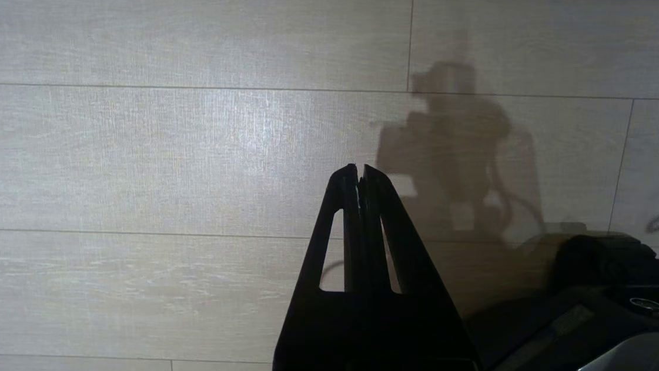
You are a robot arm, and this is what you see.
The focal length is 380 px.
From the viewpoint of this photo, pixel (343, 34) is 47 centimetres away.
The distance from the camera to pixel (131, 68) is 48 centimetres.
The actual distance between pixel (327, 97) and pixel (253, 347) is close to 37 centimetres.
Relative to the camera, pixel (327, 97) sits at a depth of 49 centimetres.
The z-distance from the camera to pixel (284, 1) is 47 centimetres.
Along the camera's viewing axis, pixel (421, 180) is 51 centimetres out.
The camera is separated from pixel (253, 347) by 56 centimetres.
